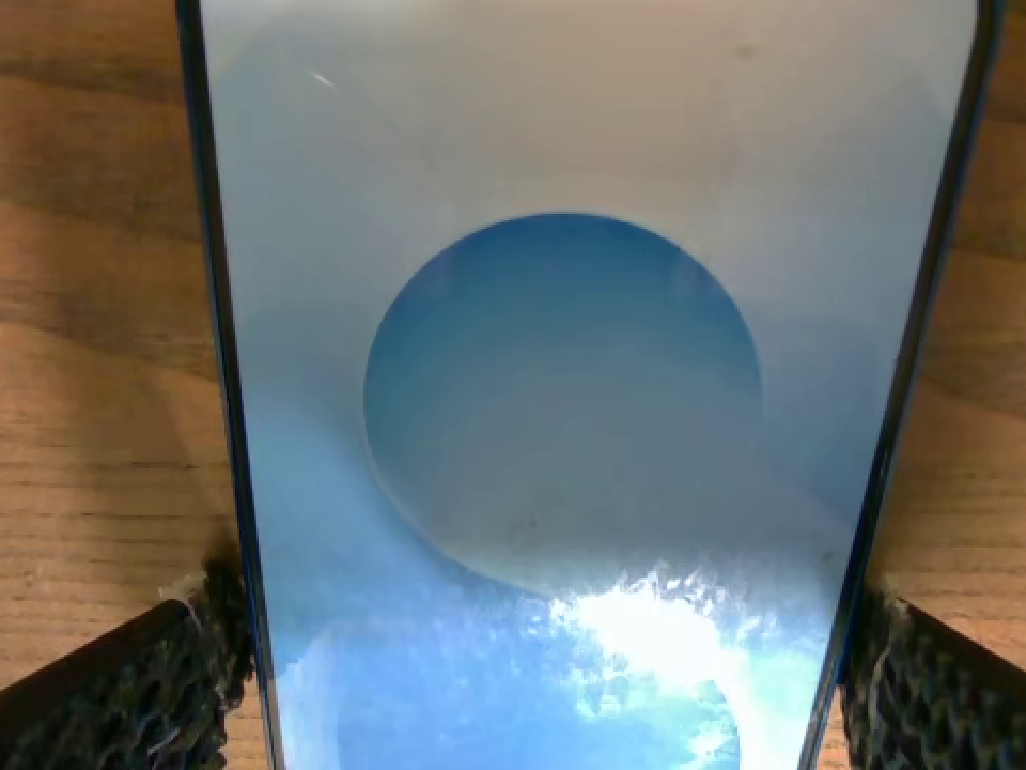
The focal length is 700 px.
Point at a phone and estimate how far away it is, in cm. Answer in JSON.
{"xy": [578, 210], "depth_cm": 7.4}
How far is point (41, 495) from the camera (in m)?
0.089
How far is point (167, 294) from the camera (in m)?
0.080
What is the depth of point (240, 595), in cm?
9.4
